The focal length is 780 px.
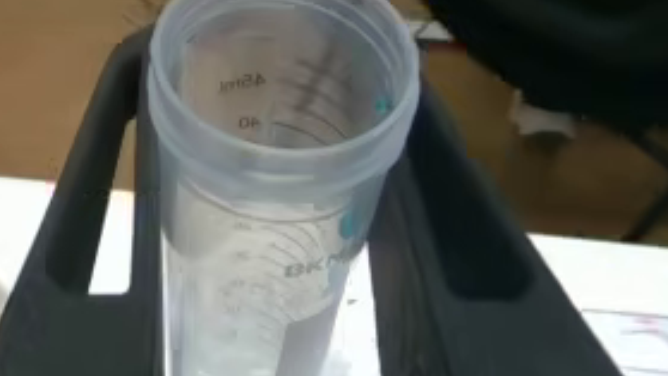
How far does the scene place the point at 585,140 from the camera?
1606mm

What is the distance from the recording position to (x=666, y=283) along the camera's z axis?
1.443ft

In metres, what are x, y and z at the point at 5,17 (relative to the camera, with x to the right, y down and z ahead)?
(-0.741, -0.380, 1.628)

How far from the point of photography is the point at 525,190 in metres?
1.49

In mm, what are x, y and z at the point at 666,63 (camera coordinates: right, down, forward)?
(352, -138, 900)

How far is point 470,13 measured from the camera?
3.537ft

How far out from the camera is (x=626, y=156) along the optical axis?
158.9 centimetres

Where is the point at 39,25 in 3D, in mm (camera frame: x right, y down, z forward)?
(-659, -361, 1630)

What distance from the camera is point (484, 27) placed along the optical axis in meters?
1.07

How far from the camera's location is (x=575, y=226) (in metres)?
1.45

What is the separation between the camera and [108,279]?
15.37 inches

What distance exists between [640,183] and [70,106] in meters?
1.08

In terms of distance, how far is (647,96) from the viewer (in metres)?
0.98
